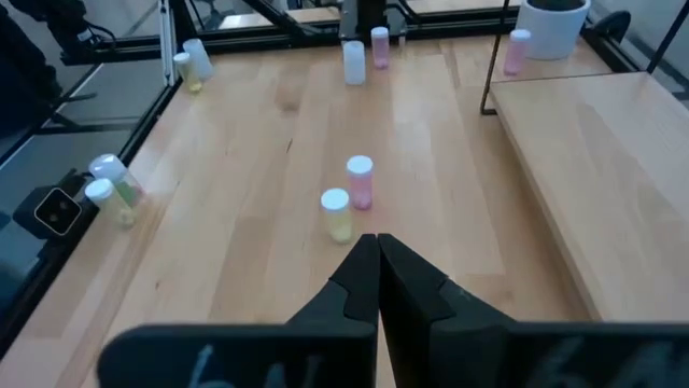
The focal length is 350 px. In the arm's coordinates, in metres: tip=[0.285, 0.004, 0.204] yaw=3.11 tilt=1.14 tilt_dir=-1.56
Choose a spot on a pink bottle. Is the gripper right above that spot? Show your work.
Pink bottle: pixel (360, 163)
Where the gripper would land: below the picture
Offset right in the picture ~ -0.008 m
Offset up in the picture ~ 0.208 m
Picture right, in the arm's axes = (cos(yaw), sin(yaw)) = (cos(3.11), sin(3.11)) = (-1.000, 0.032)
Picture up, in the arm's axes = (-sin(yaw), cos(yaw)) = (-0.032, -1.000)
Move = offset right * picture right + offset up * picture up = -0.008 * (-1.000, 0.032) + 0.208 * (-0.032, -1.000) = (0.001, -0.208) m
New position = tip + move = (0.285, 0.004) + (0.001, -0.208) = (0.286, -0.204) m
Distance to move = sqrt(0.001**2 + (-0.208)**2) = 0.208 m
Lined up (within 0.02 m)? 0.208 >= 0.02, so no
